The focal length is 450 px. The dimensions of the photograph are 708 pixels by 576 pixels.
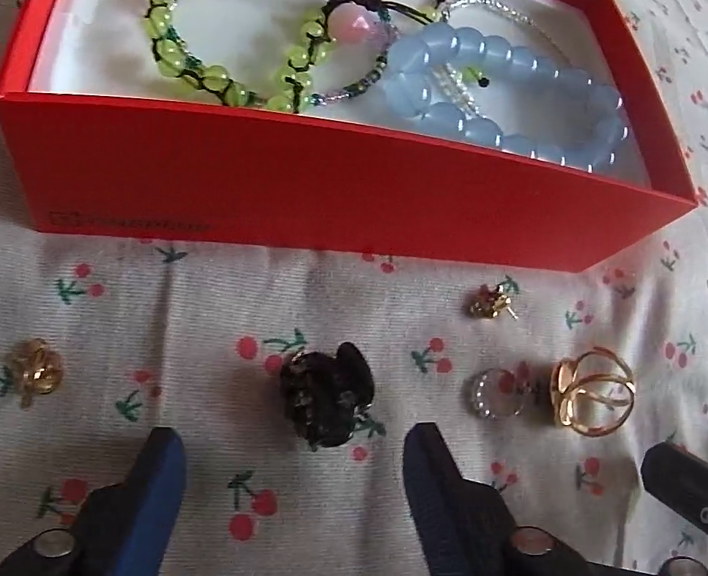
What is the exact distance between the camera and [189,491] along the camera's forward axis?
118mm

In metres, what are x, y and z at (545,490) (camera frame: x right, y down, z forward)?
(0.061, 0.062, 0.151)

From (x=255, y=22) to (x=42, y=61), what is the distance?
0.178 feet

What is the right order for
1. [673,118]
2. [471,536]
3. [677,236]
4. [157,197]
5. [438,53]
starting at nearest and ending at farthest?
[471,536] < [157,197] < [438,53] < [677,236] < [673,118]

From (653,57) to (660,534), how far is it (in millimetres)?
239

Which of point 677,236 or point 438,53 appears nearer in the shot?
point 438,53

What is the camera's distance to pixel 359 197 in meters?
0.12

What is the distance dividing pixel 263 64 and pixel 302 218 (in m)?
0.04

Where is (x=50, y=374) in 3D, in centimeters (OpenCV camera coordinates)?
(-7.3, 2.1, 11.4)

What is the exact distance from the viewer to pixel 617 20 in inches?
6.33

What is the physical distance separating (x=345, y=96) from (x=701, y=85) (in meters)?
0.26

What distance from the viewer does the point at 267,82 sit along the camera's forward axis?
0.12m

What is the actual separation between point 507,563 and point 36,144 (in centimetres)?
11.1

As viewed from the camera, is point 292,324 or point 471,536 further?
point 292,324

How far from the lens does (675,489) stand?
143 millimetres

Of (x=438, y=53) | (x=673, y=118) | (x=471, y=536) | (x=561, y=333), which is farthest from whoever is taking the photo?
(x=673, y=118)

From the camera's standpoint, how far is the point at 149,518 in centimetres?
8.5

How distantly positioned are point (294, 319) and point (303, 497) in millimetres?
47

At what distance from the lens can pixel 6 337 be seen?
112mm

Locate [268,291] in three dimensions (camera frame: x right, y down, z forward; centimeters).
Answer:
(-2.3, 0.1, 14.1)

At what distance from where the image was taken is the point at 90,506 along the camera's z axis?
0.08 meters

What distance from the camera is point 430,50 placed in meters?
0.14

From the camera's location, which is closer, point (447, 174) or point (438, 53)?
point (447, 174)
